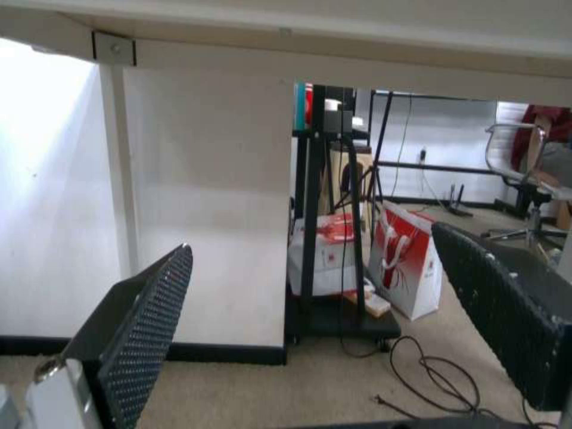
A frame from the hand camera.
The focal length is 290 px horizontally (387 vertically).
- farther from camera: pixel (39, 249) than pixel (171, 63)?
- yes
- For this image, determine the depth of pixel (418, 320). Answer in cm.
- 124.5 centimetres
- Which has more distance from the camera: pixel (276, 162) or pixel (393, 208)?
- pixel (393, 208)
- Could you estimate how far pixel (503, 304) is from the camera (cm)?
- 8.1 centimetres
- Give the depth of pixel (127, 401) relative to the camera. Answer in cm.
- 7.3 centimetres
